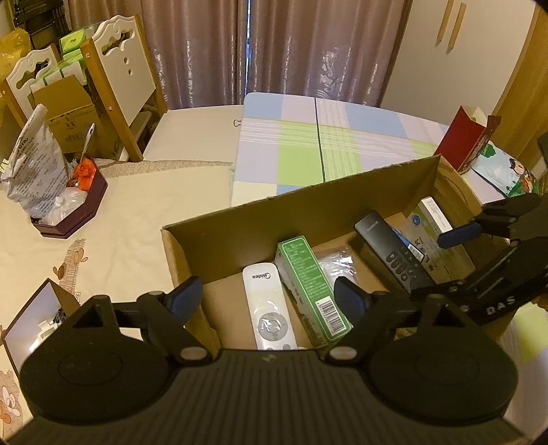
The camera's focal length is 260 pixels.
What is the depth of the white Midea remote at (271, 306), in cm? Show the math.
Real span ≈ 4.0 cm
Opposite edges: (250, 312), (286, 303)
Apparent span = √((286 - 250)² + (312 - 303)²) = 37 px
Depth = focal length × real span / apparent span = 260 × 4.0 / 37 = 28.1 cm
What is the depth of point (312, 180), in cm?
39.9
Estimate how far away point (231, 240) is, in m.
0.232
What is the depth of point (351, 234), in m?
0.344
